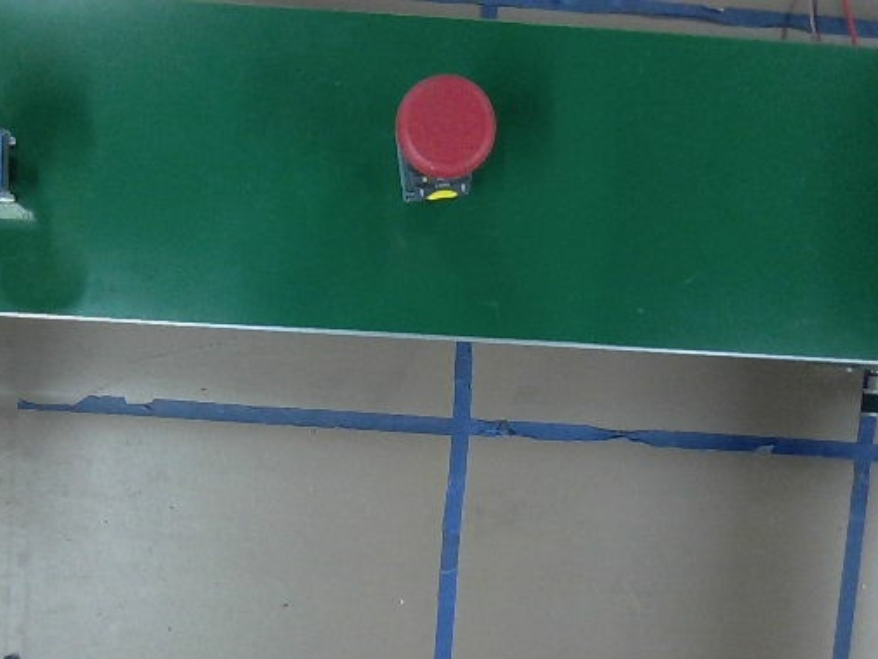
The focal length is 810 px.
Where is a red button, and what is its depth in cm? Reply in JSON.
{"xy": [443, 120], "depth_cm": 32.3}
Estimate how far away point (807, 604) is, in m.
0.478
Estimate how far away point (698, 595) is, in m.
0.475
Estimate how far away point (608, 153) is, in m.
0.383
